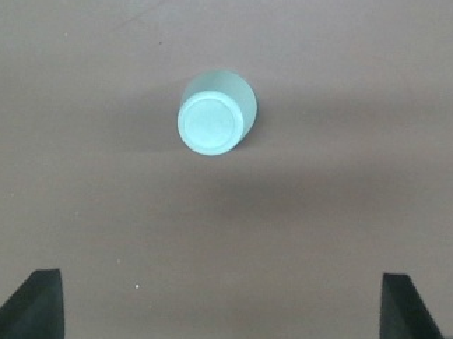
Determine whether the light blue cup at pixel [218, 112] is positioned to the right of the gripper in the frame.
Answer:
no
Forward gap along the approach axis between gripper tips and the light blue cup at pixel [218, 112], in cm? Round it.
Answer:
30 cm
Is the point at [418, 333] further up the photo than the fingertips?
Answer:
no
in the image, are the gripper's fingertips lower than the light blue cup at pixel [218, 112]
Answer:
yes
